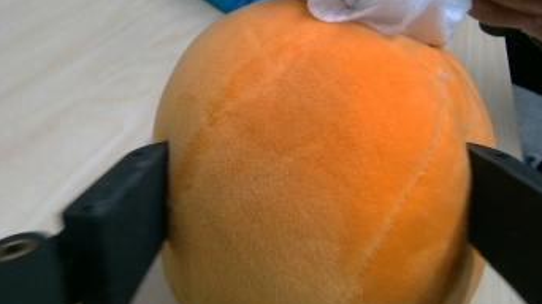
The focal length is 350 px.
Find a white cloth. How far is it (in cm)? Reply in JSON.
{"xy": [416, 5], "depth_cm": 9.7}
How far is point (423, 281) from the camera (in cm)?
7.5
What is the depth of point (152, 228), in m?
0.08
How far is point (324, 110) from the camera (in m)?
0.07
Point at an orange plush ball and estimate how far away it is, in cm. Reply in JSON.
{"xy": [320, 116], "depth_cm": 7.3}
